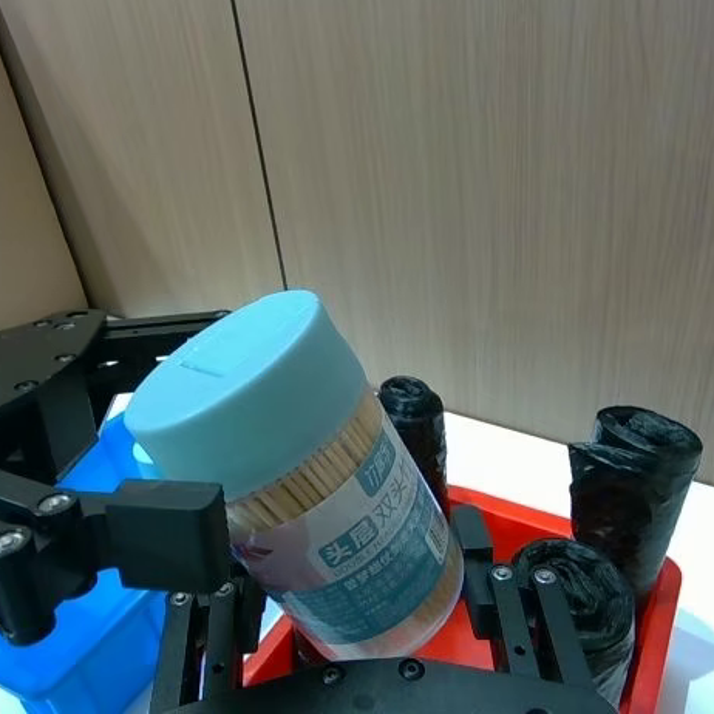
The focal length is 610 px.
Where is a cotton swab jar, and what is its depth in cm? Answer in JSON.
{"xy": [263, 408], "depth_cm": 10.4}
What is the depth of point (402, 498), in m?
0.126
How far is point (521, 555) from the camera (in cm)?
22.6
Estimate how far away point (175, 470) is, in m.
0.109
